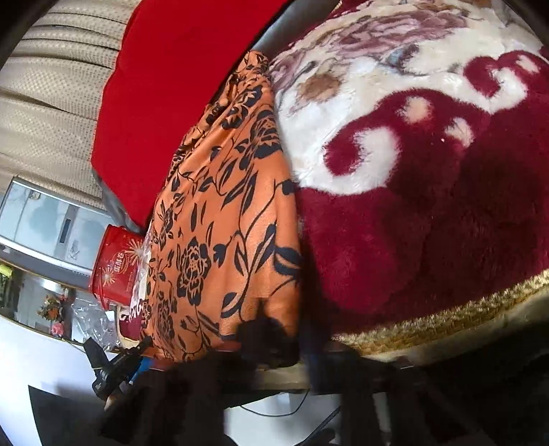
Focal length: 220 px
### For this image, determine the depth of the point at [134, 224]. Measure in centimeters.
97.8 cm.

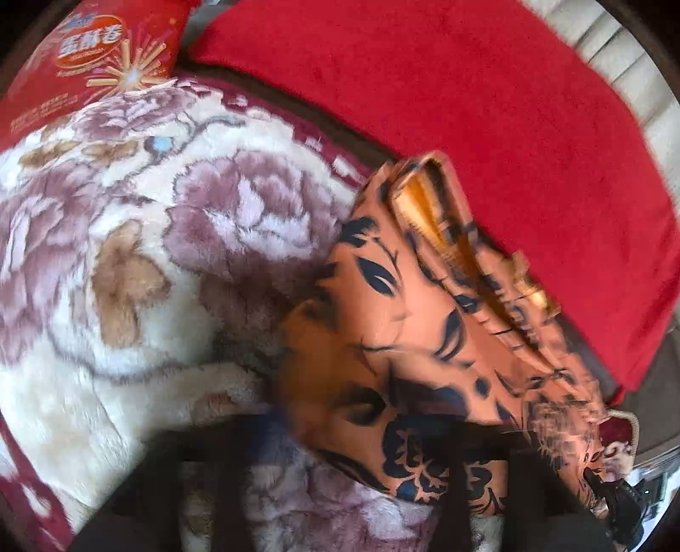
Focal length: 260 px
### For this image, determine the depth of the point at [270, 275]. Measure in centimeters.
13.5 cm.

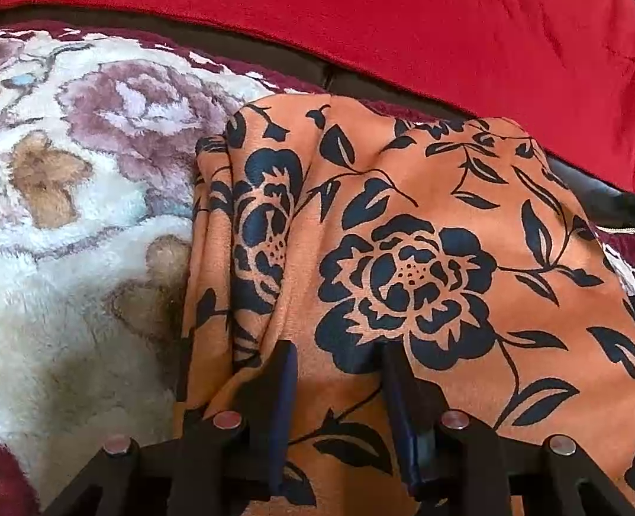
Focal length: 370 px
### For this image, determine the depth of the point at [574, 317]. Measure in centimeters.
13.7 cm.

